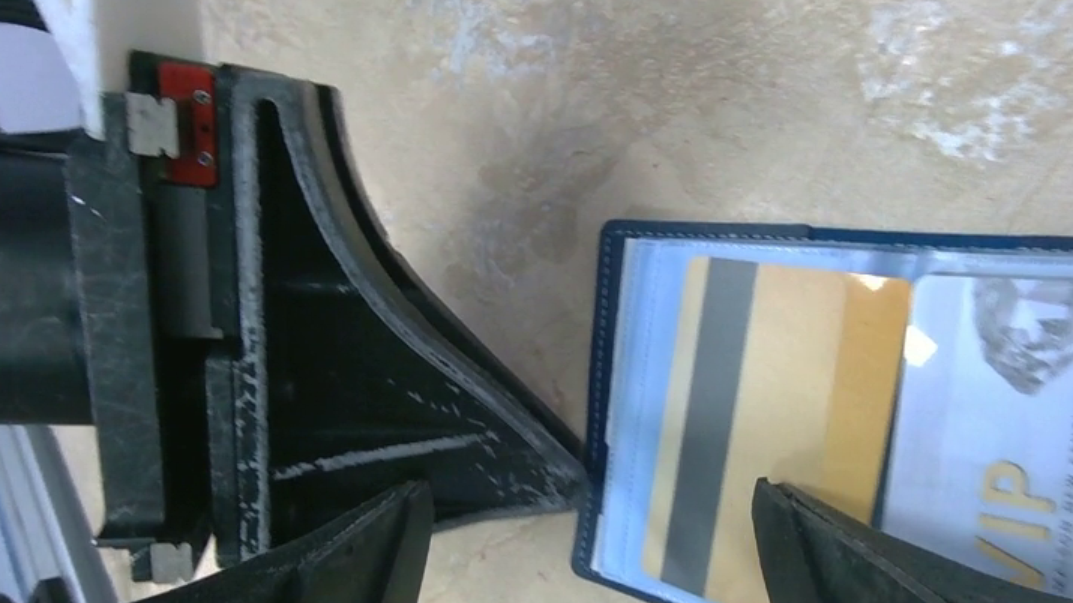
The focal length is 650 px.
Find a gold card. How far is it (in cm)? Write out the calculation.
Location: (790, 332)
Edge pixels: (663, 423), (884, 458)
Size in pixels = √((884 − 663)² + (458 − 423)²) = 224 px
Physical size ≈ 5.4 cm
Distance from the camera = focal length × physical size / size in pixels = 650 × 5.4 / 224 = 15.7 cm
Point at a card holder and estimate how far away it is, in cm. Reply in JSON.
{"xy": [662, 530], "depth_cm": 17.3}
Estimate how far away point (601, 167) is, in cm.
19.4
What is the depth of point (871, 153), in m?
0.154
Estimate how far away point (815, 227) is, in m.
0.160
